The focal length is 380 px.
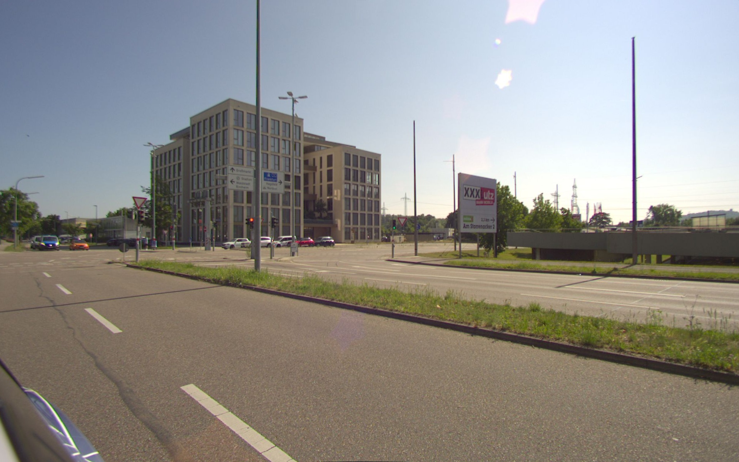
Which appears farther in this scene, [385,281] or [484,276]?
[484,276]

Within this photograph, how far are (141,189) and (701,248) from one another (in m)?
71.1

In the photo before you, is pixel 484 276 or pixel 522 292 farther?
pixel 484 276

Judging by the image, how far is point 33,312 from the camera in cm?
807

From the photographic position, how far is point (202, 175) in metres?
78.1

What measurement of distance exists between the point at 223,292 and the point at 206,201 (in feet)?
119

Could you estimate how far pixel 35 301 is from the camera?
953 centimetres

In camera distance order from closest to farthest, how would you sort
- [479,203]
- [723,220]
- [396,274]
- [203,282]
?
1. [203,282]
2. [396,274]
3. [479,203]
4. [723,220]

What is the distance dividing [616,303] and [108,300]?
1192 centimetres

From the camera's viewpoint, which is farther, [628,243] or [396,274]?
[628,243]

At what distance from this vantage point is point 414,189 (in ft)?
108

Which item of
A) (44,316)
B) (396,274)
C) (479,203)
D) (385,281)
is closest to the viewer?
(44,316)

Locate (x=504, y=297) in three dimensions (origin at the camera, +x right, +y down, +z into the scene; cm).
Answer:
(346, 163, 946)

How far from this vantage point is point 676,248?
22147mm

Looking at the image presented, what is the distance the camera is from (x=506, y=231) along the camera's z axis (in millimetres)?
41133

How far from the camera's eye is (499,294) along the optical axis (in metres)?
10.0

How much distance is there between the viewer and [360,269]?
21.4 meters

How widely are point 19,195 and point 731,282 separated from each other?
69679 mm

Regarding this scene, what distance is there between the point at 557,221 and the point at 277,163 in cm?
5326

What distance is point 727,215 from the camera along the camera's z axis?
187 ft

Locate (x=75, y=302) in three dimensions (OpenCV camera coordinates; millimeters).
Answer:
(-6935, 1704, 9238)

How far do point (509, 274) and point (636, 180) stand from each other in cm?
864

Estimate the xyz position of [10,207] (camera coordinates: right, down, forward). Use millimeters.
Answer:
(-45662, -2773, 49633)
